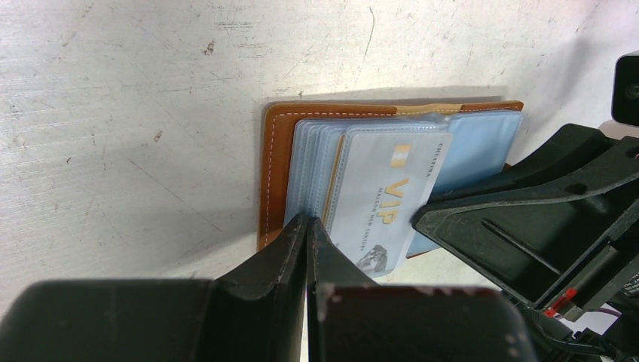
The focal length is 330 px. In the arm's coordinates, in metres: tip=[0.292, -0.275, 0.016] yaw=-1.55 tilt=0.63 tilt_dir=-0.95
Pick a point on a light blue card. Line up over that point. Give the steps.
Light blue card: at (384, 196)
Spot straight below the gripper: (295, 209)
Gap right in the picture: about 0.038 m
Gap up in the picture: about 0.006 m
Picture right, in the arm's axes = (cos(yaw), sin(yaw)) = (cos(-1.55), sin(-1.55)) = (0.021, -1.000)
Picture up, in the arm's axes = (-sin(yaw), cos(yaw)) = (1.000, 0.021)
Move = gap right * picture right + gap up * picture up = 0.038 * (0.021, -1.000) + 0.006 * (1.000, 0.021) = (0.007, -0.038) m
New position = tip + move = (0.292, -0.275) + (0.007, -0.038) = (0.299, -0.313) m
Length of the move = sqrt(0.007^2 + (-0.038)^2) = 0.039 m
Lined up before moving (within 0.02 m)? 0.039 >= 0.02, so no
